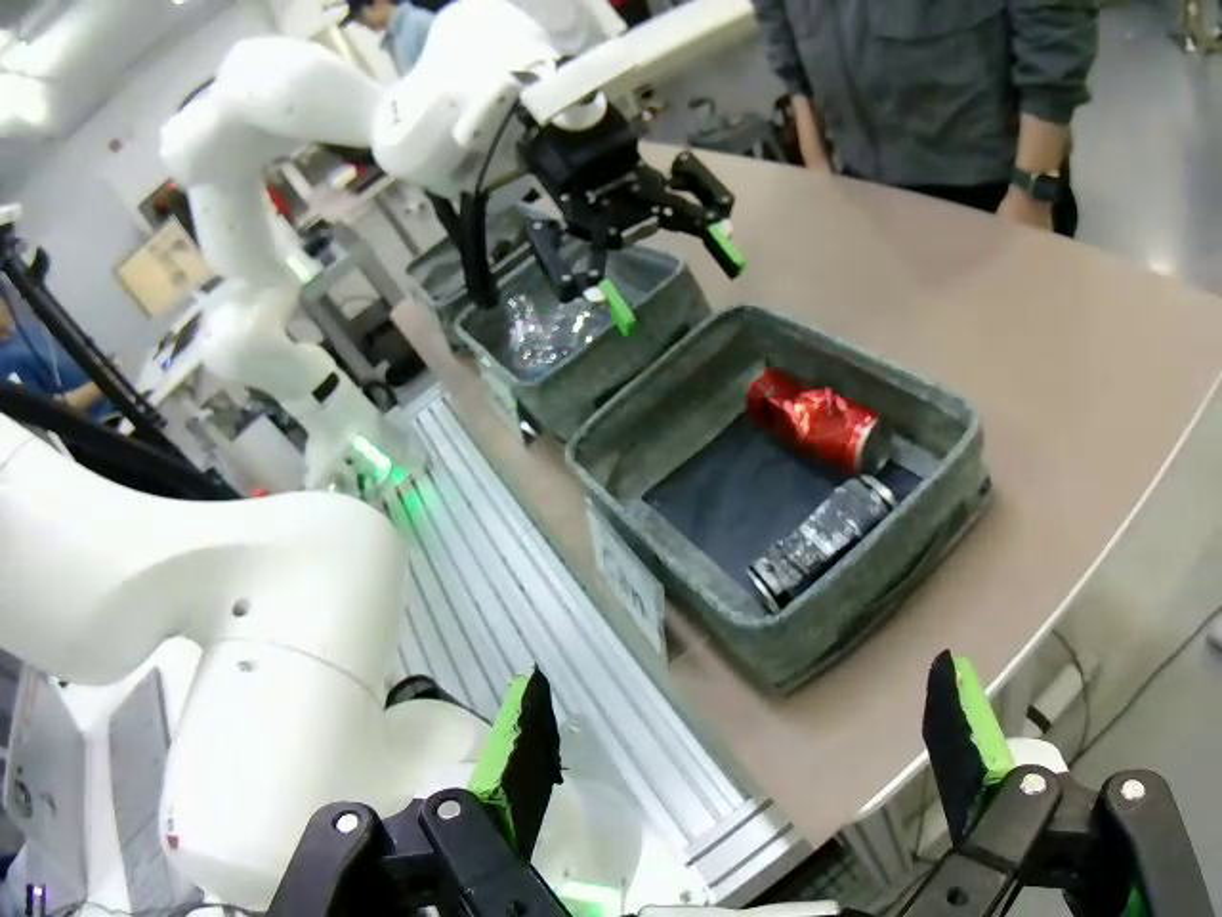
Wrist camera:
(1) Where, left or right, would the dark can near (860,505) be in a top-bottom flipped copy of the picture?
A. right
B. left
Solution: A.
(2) Which way should the camera turn, right or left, for the red can near (837,430) to leave the frame before whatever is at the centre of the current view does?
A. left
B. right
Solution: A.
